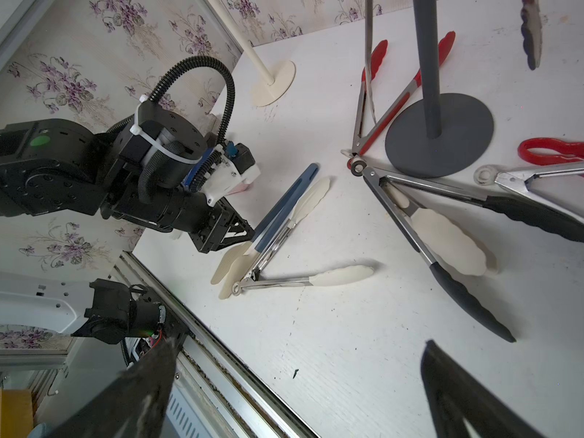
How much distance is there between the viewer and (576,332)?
0.23 m

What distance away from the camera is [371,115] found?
1.451ft

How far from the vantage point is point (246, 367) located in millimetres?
393

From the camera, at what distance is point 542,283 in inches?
9.79

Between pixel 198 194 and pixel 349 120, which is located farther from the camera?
pixel 349 120

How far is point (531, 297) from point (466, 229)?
87 millimetres

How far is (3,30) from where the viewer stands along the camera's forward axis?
18.63 inches

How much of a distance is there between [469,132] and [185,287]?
1.864ft

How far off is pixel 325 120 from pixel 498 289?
383mm

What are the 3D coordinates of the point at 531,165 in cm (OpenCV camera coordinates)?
(28.6, -6.0, 29.1)

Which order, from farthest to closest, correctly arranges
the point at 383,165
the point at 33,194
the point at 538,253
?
the point at 383,165
the point at 538,253
the point at 33,194

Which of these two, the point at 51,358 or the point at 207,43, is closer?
the point at 51,358

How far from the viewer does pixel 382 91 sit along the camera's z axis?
1.481ft

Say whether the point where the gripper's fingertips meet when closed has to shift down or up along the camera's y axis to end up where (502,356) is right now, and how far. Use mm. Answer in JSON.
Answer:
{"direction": "down", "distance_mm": 78}

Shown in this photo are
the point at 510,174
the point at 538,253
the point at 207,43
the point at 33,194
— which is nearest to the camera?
the point at 33,194

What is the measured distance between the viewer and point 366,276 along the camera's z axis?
33.4cm

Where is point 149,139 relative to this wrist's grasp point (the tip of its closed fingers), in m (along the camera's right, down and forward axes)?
(-0.141, -0.122, 0.145)

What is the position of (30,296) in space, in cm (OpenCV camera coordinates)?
(-35.7, 9.9, 33.8)

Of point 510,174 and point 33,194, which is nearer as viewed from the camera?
point 33,194

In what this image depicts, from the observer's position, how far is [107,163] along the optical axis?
0.822 feet

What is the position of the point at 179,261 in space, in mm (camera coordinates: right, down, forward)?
(-259, 92, 570)

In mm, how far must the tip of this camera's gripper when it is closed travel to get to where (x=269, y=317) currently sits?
318

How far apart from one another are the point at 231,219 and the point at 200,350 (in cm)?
24.5

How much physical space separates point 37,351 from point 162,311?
41.9cm

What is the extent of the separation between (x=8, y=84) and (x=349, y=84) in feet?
2.31

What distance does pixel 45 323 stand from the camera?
14.08 inches

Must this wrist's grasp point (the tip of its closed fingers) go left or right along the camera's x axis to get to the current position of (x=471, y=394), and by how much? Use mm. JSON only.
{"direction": "right", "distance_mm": 50}
